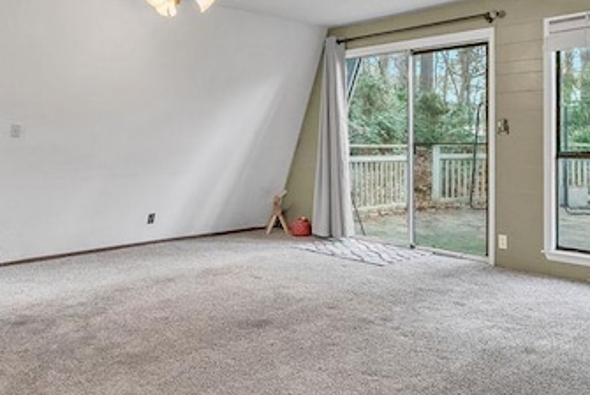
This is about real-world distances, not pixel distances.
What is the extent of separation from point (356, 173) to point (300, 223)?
90 centimetres

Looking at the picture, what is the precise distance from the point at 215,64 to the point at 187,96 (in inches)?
16.5

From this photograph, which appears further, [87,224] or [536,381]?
[87,224]

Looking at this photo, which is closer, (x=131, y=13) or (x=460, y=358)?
(x=460, y=358)

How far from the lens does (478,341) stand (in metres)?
3.19

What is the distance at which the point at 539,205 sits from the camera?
15.3ft

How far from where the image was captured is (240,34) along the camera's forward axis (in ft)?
17.8

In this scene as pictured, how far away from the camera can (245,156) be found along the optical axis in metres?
6.52

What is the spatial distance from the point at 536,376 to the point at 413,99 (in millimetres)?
3551

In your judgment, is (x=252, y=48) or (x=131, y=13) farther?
(x=252, y=48)

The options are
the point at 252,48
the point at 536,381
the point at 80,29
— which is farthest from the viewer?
the point at 252,48

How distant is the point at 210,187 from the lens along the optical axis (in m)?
6.51

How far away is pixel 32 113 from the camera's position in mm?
4727

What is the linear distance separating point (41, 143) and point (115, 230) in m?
1.36

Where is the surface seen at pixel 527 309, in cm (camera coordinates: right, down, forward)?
(157, 75, 374)

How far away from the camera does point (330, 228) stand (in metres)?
6.46

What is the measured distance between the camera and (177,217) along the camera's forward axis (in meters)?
6.45

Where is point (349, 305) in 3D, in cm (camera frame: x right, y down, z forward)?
(39, 75, 392)

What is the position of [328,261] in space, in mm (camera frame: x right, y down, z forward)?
(323, 604, 5297)

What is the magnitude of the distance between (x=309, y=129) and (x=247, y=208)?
1254 mm

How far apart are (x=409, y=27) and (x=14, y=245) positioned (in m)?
4.28

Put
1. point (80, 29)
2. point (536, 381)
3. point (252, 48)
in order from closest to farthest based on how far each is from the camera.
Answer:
point (536, 381) → point (80, 29) → point (252, 48)

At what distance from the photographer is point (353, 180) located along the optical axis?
264 inches
